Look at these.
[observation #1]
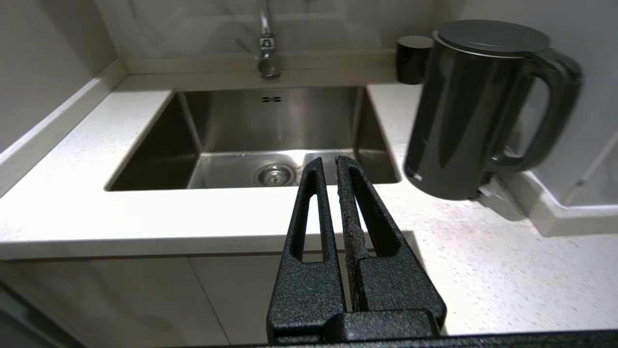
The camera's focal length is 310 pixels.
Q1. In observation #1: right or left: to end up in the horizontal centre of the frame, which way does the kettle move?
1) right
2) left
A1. 2) left

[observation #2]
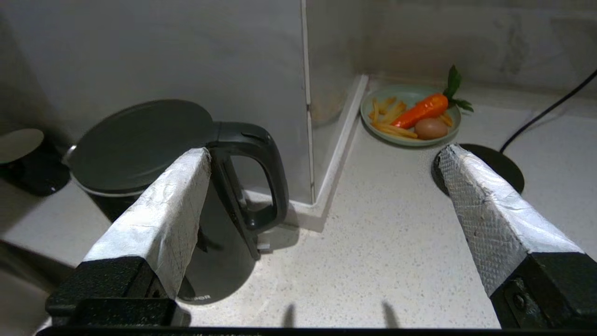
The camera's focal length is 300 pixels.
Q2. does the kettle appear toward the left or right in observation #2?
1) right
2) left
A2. 2) left

